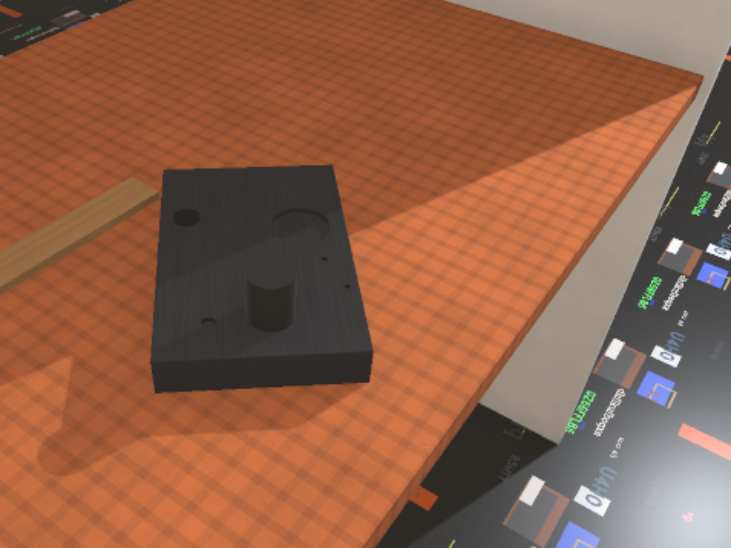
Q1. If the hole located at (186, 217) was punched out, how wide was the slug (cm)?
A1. 2.2

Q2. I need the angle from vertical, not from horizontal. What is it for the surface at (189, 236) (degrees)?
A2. 90

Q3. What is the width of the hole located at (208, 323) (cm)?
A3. 1.1

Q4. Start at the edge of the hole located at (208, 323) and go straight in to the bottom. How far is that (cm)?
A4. 0.4

